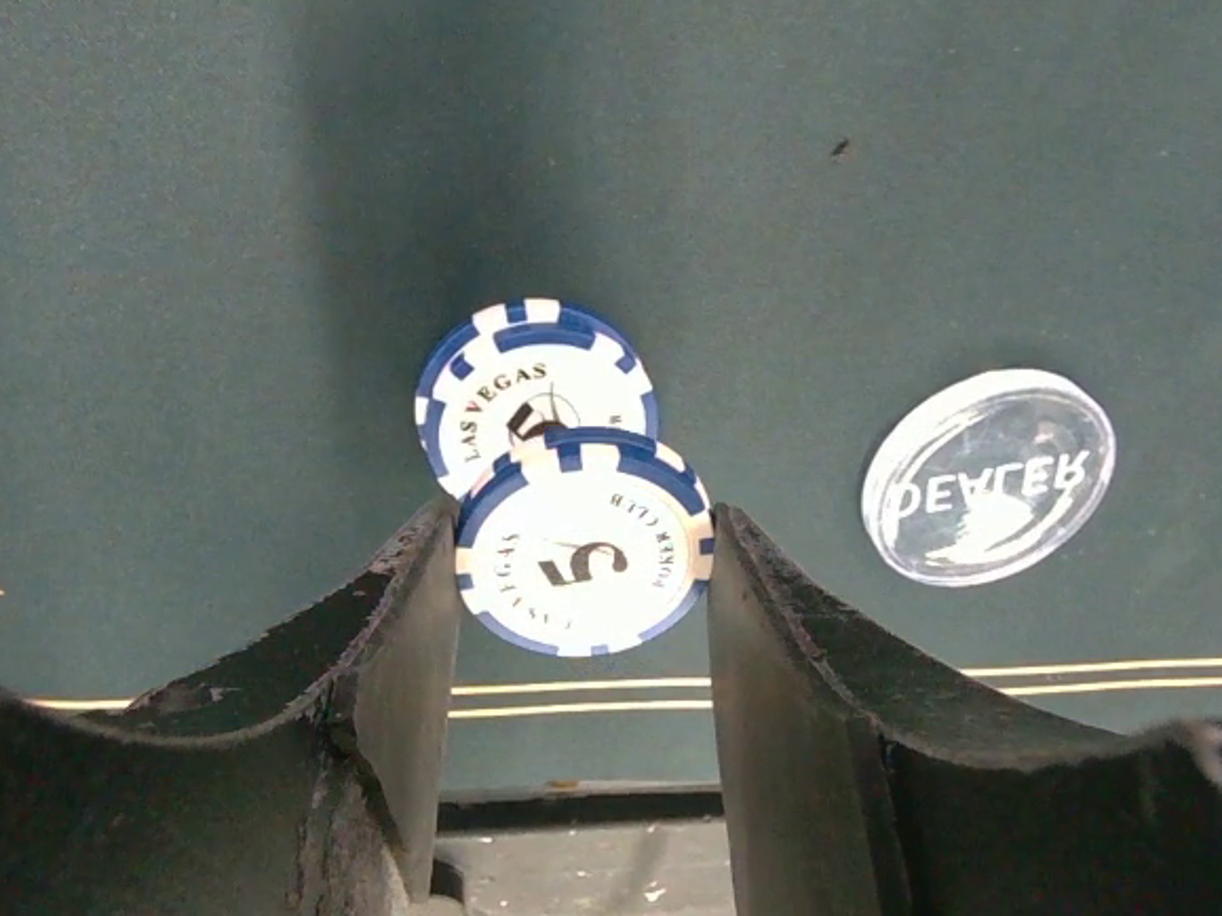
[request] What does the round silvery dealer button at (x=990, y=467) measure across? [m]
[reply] 0.051 metres
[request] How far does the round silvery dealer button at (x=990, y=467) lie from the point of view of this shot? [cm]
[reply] 18.1 centimetres
